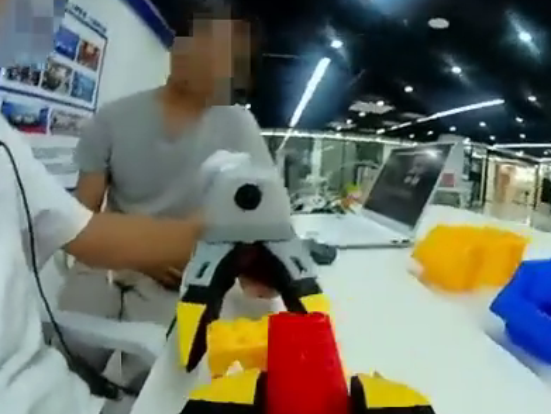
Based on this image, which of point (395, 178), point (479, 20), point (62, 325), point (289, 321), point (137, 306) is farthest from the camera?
point (479, 20)

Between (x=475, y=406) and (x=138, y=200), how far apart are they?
71.3cm

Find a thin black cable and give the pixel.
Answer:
[34,247]

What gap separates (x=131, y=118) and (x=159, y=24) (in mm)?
2748

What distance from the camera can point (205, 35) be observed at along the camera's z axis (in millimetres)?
490

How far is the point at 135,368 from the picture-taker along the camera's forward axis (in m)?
0.367

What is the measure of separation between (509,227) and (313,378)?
46.27 inches

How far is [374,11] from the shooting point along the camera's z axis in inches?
103.82

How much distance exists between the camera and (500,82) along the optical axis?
3.121 meters

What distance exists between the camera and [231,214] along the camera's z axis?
0.250 metres

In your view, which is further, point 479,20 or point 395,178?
point 479,20

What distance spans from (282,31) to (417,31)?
169.5 cm

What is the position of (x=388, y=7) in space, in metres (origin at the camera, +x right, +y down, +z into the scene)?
(1.111, -2.172, 2.483)

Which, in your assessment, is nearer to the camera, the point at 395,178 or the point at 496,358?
the point at 496,358

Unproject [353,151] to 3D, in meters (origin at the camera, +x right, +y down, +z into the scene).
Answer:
(1.460, -1.085, 5.493)

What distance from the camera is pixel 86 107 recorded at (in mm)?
1631

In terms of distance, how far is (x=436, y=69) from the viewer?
3515 mm

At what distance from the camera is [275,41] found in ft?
12.194
